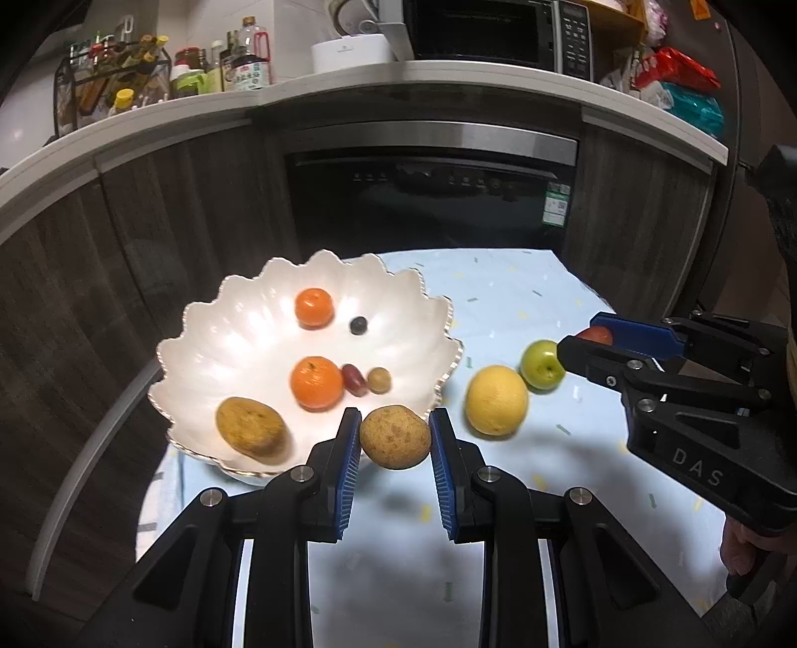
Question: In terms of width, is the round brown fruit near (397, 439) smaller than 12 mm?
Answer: No.

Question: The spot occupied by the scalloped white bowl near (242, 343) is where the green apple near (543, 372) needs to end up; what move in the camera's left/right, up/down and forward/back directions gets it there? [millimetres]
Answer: left: 308, up: 26, forward: 57

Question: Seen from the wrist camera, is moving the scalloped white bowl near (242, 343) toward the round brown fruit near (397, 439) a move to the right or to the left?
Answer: right

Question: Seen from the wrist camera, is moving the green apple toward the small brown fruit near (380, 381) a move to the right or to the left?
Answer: left

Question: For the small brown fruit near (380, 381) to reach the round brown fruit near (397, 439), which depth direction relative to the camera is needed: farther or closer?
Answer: closer

